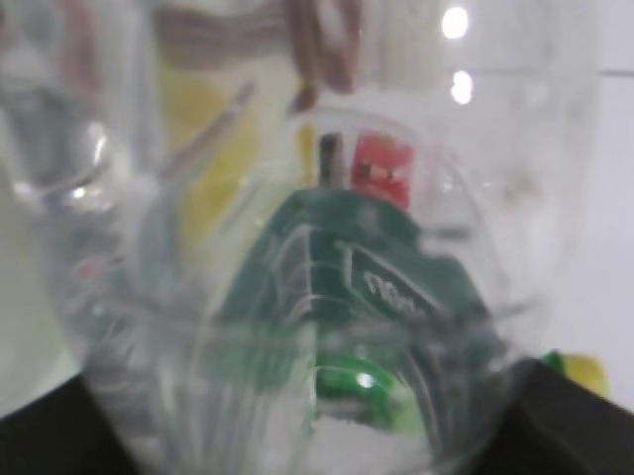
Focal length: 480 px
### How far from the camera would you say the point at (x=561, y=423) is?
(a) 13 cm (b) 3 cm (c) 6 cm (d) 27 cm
(c) 6 cm

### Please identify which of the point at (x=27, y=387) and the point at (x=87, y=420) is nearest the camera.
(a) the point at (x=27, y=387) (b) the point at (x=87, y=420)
(b) the point at (x=87, y=420)

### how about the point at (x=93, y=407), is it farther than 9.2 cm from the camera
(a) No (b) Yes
(a) No

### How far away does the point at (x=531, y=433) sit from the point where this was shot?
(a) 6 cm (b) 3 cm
(a) 6 cm

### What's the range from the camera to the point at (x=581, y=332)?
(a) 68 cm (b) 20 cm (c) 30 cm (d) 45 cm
(c) 30 cm

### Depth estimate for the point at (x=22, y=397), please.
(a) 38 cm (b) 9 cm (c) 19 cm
(c) 19 cm

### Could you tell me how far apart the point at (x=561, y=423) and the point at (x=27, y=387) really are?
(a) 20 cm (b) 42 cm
(a) 20 cm

